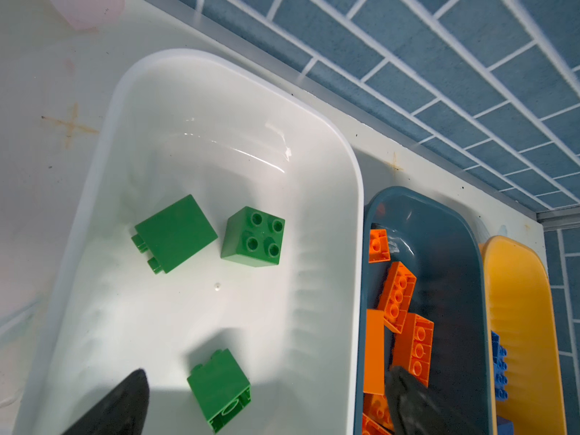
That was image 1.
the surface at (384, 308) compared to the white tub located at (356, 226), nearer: the white tub located at (356, 226)
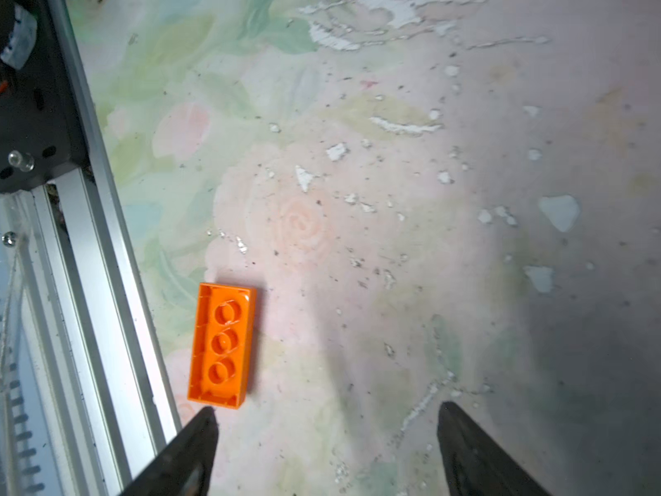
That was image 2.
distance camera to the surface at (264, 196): 173 mm
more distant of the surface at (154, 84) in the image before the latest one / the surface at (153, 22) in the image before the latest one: the surface at (153, 22) in the image before the latest one
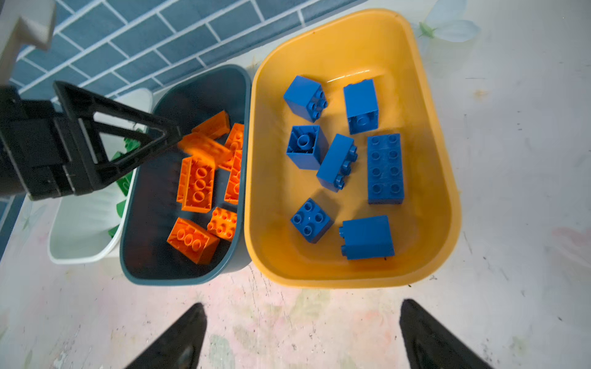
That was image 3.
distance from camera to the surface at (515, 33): 219 mm
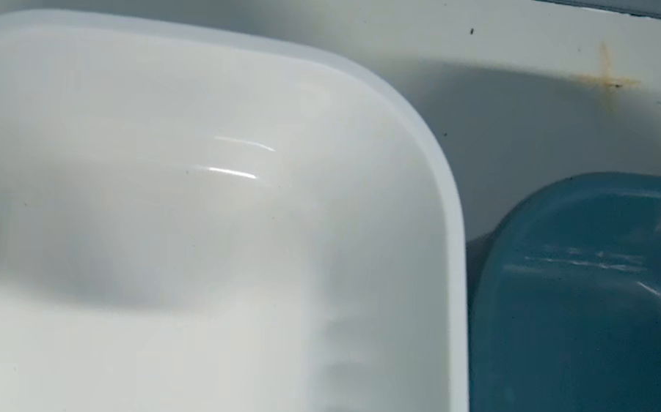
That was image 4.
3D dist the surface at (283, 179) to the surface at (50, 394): 116 mm
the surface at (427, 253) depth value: 158 mm
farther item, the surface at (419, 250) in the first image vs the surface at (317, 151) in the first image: the surface at (419, 250) in the first image
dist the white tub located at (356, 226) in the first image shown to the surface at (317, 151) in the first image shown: 63 mm
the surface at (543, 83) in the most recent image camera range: 278 mm
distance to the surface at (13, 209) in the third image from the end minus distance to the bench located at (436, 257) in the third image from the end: 29 mm
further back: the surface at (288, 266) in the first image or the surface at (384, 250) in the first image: the surface at (384, 250) in the first image
